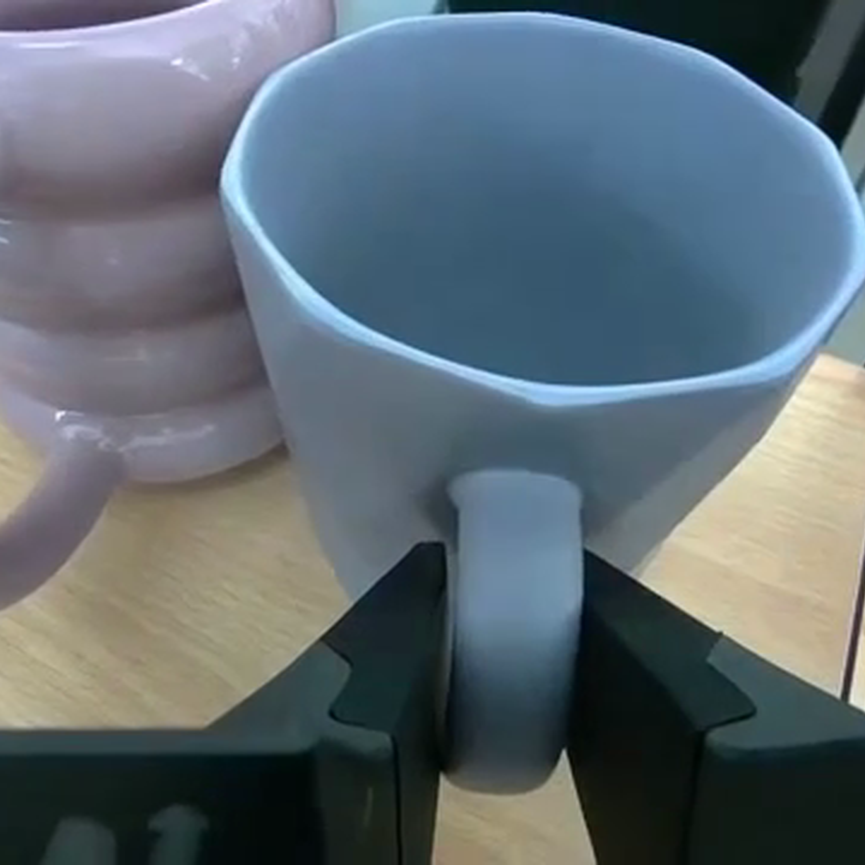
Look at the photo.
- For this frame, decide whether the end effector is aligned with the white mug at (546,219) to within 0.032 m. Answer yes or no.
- no
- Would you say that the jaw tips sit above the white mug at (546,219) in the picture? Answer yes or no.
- no
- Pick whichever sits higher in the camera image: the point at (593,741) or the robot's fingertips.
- the robot's fingertips
